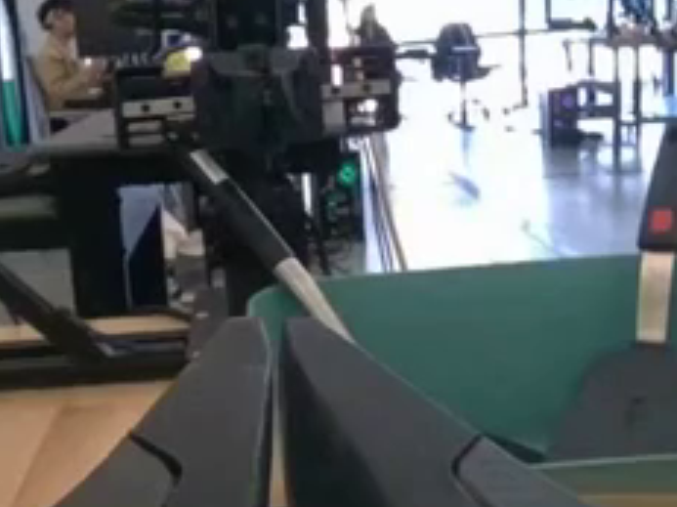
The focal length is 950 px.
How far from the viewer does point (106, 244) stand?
125.5 centimetres

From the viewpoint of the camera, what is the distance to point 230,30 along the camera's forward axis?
2.035ft

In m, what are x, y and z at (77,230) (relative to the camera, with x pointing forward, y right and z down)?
(1.249, -0.353, -0.031)

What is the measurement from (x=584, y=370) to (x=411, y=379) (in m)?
0.104

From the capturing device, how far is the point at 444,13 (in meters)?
5.097

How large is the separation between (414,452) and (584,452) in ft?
1.528

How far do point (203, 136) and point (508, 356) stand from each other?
22.6cm

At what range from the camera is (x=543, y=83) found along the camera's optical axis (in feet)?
16.843

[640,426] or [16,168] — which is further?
[16,168]

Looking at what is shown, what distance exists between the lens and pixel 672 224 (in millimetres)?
619

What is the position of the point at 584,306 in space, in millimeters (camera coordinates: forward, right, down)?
(601, 145, 30)

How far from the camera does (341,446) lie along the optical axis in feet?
0.258

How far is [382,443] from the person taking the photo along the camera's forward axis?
0.076 m

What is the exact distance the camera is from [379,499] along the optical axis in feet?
0.230

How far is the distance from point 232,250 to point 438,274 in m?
0.208

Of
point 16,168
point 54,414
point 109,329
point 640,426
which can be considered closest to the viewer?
point 640,426

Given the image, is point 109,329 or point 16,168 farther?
point 16,168

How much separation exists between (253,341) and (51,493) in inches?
20.83

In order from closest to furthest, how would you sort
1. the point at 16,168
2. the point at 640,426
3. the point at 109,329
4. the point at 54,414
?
1. the point at 640,426
2. the point at 54,414
3. the point at 109,329
4. the point at 16,168

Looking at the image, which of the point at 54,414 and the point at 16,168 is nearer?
the point at 54,414

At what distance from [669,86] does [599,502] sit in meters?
4.885

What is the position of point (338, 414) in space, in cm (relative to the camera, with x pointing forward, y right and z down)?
(8.1, 0.0, 1.3)

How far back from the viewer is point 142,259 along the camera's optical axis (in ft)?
4.316
